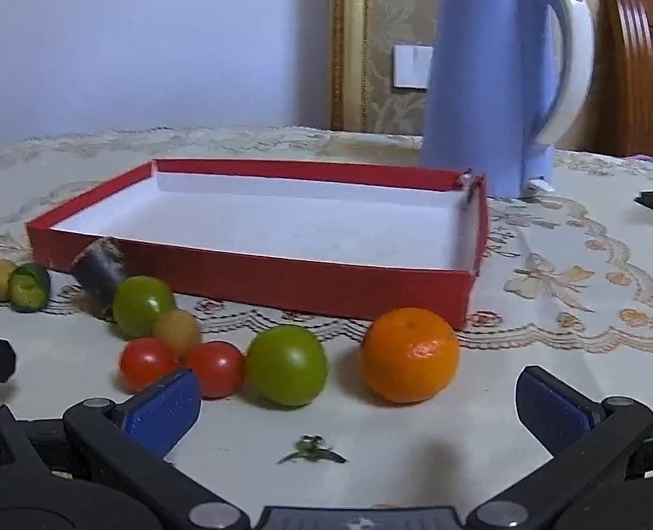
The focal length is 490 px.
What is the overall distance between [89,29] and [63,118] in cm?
23.3

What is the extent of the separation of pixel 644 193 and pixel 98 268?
537 mm

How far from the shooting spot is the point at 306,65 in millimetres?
1041

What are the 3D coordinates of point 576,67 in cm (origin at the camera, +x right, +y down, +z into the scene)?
(21.5, -17.3, 36.1)

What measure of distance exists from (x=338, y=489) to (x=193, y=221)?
0.29 meters

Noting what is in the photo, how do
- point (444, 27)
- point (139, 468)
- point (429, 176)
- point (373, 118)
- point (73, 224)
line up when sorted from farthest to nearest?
point (373, 118) → point (444, 27) → point (429, 176) → point (73, 224) → point (139, 468)

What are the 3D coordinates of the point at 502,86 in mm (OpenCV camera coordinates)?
(166, -171, 426)

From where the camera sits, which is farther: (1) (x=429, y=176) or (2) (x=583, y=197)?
(2) (x=583, y=197)

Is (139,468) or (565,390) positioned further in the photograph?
(565,390)

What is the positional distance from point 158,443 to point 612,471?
0.09m

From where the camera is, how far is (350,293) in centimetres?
26.0

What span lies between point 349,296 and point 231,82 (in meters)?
0.93

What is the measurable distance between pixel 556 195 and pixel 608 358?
0.974 feet

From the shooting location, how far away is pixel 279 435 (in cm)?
18.8

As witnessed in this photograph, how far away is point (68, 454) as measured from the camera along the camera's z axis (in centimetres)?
7.9

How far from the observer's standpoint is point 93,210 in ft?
1.29

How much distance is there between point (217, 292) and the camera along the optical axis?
285 millimetres

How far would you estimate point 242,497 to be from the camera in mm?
159

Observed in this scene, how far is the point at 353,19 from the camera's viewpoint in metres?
0.90

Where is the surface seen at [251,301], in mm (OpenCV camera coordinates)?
(-44, 21, 282)

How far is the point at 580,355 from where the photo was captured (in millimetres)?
228

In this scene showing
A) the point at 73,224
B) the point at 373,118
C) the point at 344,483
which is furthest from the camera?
the point at 373,118
